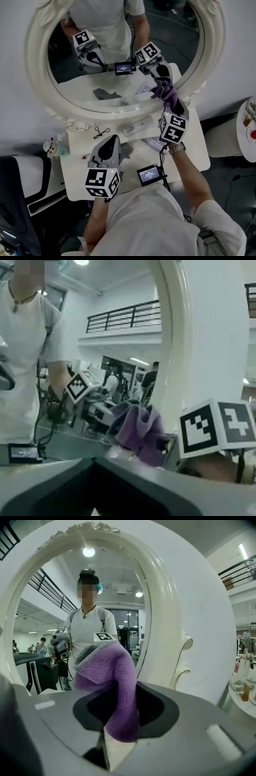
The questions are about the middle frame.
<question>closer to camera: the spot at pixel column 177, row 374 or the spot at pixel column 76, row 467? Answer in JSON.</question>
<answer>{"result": "spot at pixel column 76, row 467"}</answer>
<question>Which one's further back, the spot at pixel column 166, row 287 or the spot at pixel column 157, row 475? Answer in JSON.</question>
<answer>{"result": "spot at pixel column 166, row 287"}</answer>
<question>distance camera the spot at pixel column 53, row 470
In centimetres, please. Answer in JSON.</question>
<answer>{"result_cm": 8.7}</answer>
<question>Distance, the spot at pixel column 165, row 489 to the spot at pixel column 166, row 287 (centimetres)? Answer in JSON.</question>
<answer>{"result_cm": 42.4}</answer>
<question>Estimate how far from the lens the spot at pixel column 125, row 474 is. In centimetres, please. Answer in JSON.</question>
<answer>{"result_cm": 9.0}</answer>
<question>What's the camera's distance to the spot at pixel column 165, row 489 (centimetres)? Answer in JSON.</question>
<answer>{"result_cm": 7.6}</answer>
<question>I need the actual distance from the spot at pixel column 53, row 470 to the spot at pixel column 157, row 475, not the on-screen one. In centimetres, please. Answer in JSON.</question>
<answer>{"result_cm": 5.8}</answer>
